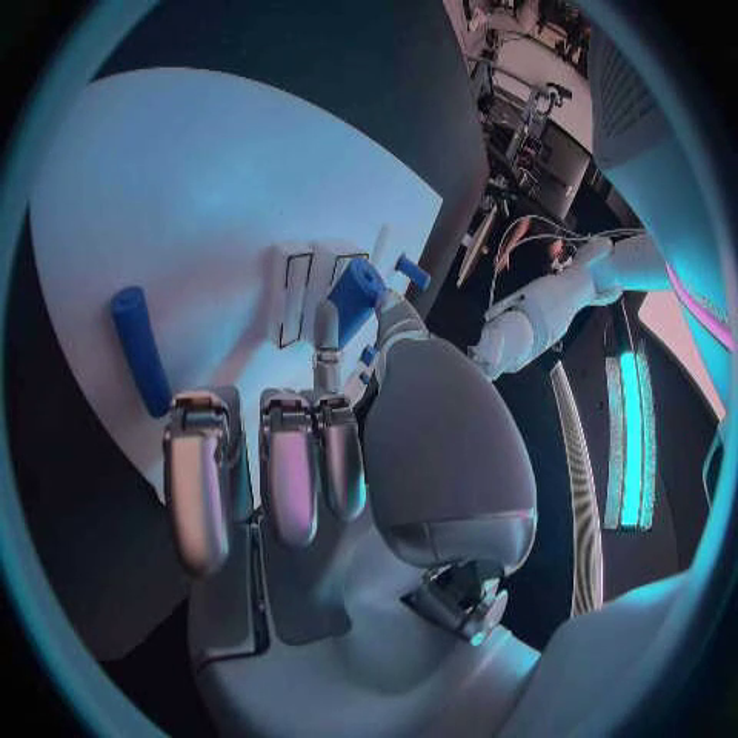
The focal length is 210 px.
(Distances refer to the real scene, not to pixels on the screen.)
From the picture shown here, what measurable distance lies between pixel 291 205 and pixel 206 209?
0.05 metres

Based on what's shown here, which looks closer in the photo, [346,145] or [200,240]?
[200,240]

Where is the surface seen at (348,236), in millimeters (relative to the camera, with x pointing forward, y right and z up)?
(153, -13, 85)

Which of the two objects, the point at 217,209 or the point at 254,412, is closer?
the point at 217,209

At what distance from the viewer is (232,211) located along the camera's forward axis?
75mm

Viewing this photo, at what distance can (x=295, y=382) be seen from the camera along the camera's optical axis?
0.20 meters

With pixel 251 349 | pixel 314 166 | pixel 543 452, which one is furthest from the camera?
pixel 543 452

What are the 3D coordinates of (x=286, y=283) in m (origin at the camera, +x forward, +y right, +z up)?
(0.113, -0.046, 0.040)

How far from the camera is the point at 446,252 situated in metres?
0.48

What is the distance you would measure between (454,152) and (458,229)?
28.6 cm

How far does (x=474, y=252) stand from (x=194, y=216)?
1.82 m

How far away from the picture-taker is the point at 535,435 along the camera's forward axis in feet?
4.32

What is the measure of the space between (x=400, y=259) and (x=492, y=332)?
8.73 inches

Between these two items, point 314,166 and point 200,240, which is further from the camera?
point 314,166

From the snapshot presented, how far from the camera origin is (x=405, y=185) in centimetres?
17.4

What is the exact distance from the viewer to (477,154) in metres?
0.29

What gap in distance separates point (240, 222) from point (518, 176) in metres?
0.74

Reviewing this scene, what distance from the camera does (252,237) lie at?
91 millimetres

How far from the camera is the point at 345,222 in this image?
5.57 inches

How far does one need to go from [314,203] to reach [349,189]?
0.03 meters

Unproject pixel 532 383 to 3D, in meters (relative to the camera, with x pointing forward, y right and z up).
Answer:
(1.719, 1.745, -0.134)

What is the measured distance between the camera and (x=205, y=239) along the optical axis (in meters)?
0.07

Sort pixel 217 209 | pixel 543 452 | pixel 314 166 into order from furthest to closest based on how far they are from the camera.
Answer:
pixel 543 452 > pixel 314 166 > pixel 217 209
